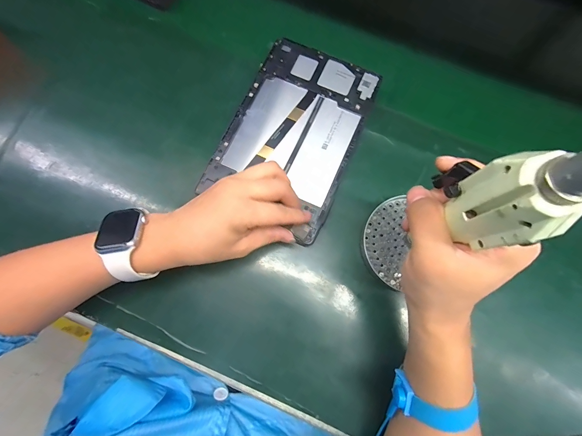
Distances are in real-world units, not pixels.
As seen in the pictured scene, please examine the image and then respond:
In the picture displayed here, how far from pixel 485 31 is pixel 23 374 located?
5.139 feet

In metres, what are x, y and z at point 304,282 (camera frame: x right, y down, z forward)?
(0.016, 0.077, 0.337)

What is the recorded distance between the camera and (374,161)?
0.38 meters

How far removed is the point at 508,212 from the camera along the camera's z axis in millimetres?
133

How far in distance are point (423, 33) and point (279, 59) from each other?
13.33 inches

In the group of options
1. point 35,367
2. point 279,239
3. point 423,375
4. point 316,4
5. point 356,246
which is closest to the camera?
point 423,375

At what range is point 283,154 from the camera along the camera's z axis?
0.34 m

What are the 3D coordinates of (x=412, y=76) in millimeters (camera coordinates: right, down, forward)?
(241, -280, 561)

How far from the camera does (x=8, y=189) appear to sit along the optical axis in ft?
1.19

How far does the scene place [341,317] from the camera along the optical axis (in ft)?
1.07

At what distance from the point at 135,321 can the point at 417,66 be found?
0.64 metres

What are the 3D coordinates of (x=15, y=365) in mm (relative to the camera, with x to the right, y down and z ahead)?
(-912, 488, 934)

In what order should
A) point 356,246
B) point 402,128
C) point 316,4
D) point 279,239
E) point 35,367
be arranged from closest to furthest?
point 279,239 < point 356,246 < point 402,128 < point 316,4 < point 35,367

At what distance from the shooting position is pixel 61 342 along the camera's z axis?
1021 millimetres

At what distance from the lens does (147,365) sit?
1.377 ft

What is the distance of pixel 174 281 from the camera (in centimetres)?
33.5

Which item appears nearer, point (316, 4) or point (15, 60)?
point (15, 60)

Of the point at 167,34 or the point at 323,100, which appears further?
the point at 167,34

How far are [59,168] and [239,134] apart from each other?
0.24 meters

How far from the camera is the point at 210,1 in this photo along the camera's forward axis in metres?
0.47

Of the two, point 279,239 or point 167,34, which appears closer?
point 279,239

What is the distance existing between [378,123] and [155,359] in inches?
18.52

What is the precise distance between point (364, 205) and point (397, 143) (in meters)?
0.10
